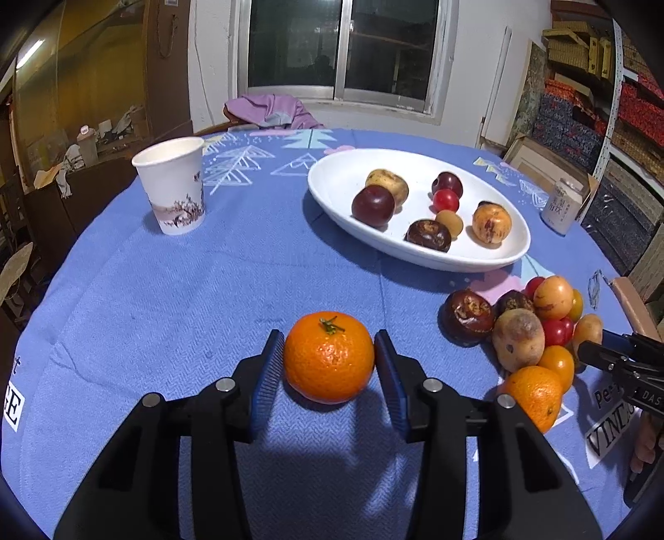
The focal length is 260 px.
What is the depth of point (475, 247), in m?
0.23
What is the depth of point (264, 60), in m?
1.01
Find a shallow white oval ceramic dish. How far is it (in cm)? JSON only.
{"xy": [337, 177], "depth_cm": 29.2}
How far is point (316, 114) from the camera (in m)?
1.15
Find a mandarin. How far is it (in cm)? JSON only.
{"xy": [328, 351], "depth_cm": 10.3}
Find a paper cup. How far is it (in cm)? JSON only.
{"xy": [169, 167], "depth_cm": 17.0}
